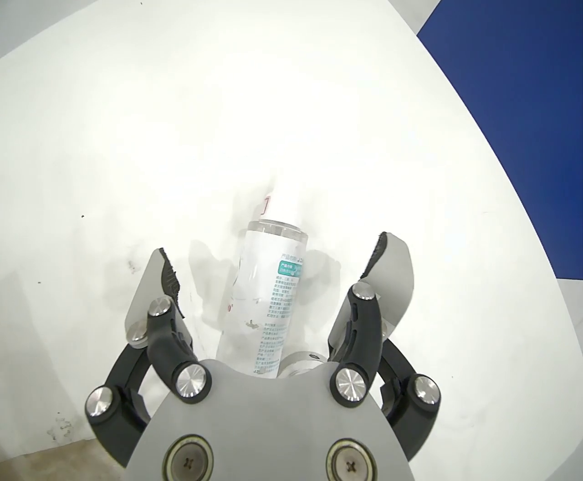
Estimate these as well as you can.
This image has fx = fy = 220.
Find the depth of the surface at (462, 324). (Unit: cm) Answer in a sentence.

Relative to the camera, the surface at (462, 324) sits at a depth of 38.1 cm.

